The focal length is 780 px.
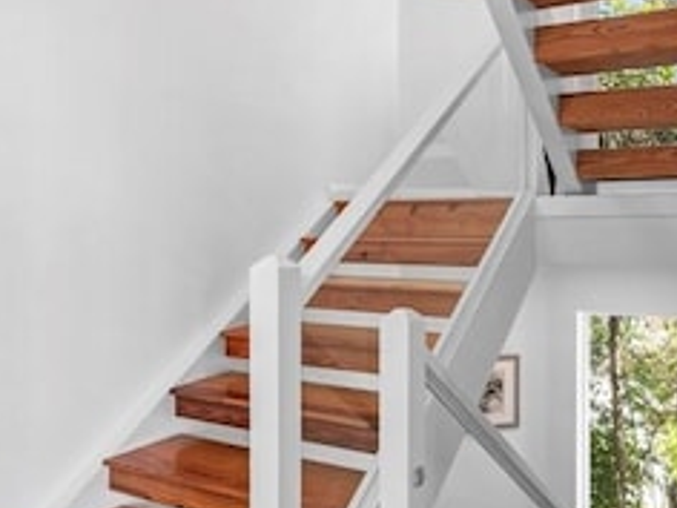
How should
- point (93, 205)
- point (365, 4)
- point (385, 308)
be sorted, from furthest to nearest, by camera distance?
point (365, 4) → point (93, 205) → point (385, 308)

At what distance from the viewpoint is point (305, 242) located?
12.4 feet

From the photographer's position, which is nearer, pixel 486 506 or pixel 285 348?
pixel 285 348

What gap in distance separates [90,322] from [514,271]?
158cm

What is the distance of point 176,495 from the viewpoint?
2.55 meters

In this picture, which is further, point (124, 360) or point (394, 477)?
point (124, 360)

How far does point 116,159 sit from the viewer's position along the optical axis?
2.94m

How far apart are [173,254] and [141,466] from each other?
2.81ft

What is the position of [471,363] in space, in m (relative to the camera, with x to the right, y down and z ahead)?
(0.47, 0.37, 2.64)

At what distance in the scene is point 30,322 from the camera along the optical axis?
2638 millimetres

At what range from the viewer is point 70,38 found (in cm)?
274

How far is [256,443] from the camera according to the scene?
5.87ft

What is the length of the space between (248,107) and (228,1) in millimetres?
466

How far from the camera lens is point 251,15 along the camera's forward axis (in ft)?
11.7

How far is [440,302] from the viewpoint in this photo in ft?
8.23

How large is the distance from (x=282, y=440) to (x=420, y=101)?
10.4ft

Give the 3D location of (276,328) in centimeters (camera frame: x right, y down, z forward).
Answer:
(-13, 17, 178)

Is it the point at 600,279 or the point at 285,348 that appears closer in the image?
the point at 285,348

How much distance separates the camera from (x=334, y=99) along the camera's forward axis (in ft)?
13.5

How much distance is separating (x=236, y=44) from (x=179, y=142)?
1.89 ft

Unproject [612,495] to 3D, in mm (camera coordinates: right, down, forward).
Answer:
(1760, 1528, 4809)

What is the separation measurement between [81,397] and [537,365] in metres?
3.07

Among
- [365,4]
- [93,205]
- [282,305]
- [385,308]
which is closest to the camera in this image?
[282,305]
